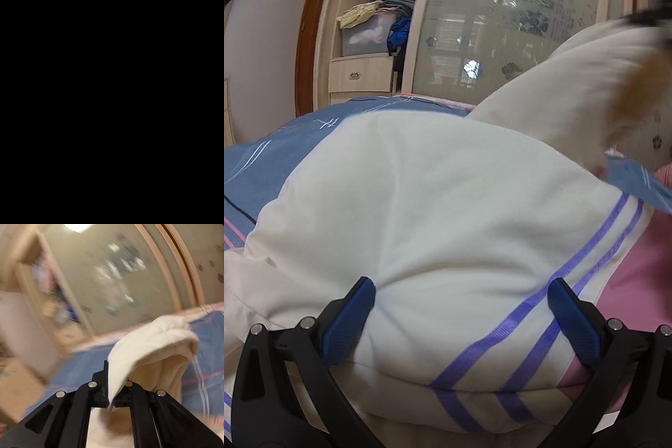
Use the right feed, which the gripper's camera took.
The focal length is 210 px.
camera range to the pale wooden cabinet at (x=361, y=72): 0.854 m
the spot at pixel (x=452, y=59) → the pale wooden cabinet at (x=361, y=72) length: 0.513 m
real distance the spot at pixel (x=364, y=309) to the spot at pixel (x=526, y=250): 0.087 m
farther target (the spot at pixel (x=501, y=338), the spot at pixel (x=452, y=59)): The spot at pixel (x=452, y=59)
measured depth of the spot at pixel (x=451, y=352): 0.080 m
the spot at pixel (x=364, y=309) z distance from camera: 0.092 m
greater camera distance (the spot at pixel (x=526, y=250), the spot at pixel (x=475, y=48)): The spot at pixel (x=475, y=48)
